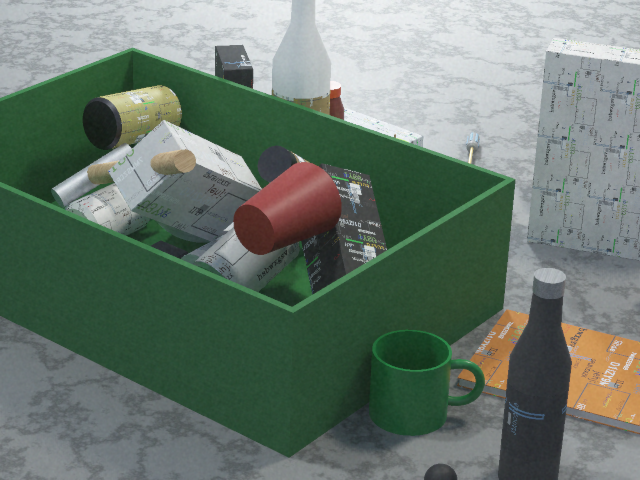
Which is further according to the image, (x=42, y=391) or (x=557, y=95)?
(x=557, y=95)

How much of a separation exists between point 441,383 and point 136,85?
0.720 m

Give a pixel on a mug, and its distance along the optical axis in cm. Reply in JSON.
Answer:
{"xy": [415, 390], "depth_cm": 170.2}

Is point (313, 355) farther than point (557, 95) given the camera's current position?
No

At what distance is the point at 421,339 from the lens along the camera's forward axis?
5.788ft

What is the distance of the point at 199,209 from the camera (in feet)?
6.223

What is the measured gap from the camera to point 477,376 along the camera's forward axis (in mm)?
1733

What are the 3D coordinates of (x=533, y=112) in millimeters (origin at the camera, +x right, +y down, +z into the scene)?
(319, -191, 2491)

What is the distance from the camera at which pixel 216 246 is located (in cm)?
186.9

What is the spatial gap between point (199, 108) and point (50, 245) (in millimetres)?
415

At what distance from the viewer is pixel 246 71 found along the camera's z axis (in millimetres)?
2135

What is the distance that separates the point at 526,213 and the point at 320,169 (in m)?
0.458

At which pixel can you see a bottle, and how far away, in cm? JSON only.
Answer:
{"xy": [537, 387], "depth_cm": 158.6}

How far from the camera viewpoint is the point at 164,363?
1758 mm

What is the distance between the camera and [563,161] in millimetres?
2057

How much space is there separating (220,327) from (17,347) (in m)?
0.296

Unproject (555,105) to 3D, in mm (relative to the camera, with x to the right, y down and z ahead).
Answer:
(287, -164, 2028)

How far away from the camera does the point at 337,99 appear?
2.250 metres

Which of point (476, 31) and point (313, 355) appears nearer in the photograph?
point (313, 355)
